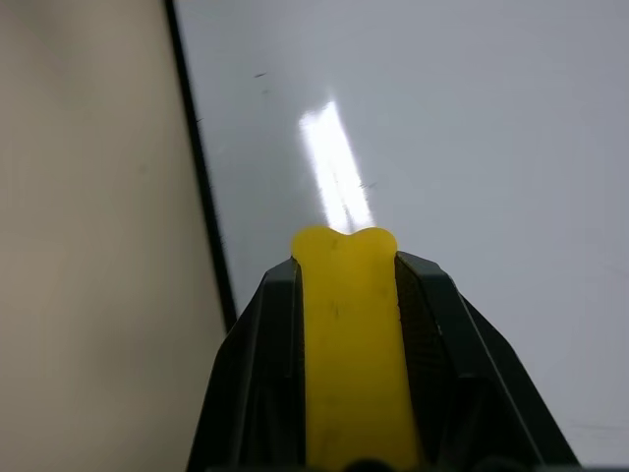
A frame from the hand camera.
- So how far away from us is the eraser at pixel (349, 344) in this picture?
- Around 85 millimetres.
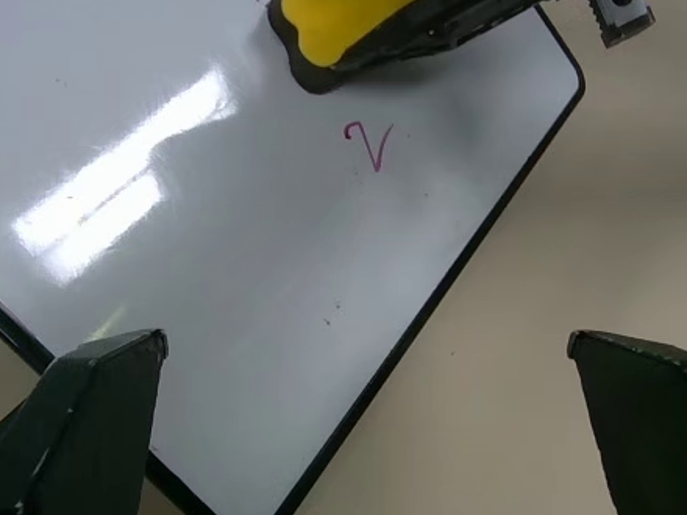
- So how far away from us is point (484, 175) in this picture?
- Around 257 millimetres.
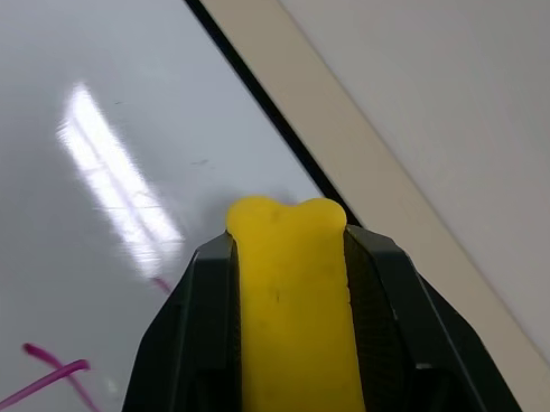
- So how far away from us is the yellow eraser at pixel (291, 320) in this picture?
- Around 86 millimetres.
